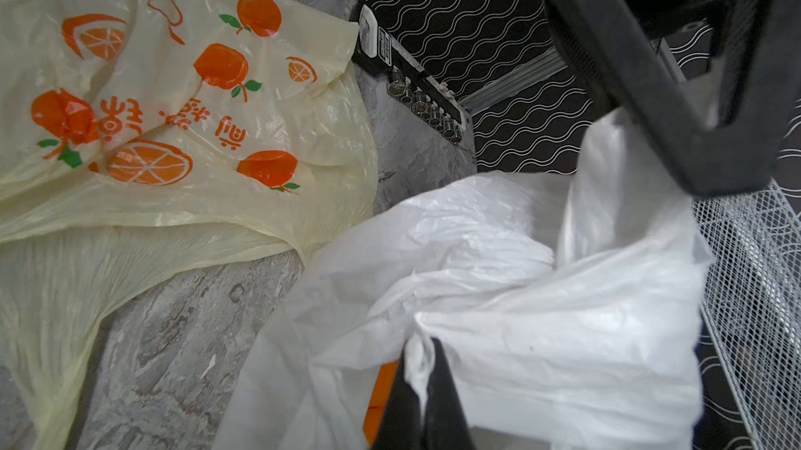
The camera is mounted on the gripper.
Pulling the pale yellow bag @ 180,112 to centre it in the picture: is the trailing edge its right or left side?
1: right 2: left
2
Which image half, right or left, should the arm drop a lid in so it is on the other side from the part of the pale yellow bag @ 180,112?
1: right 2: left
1
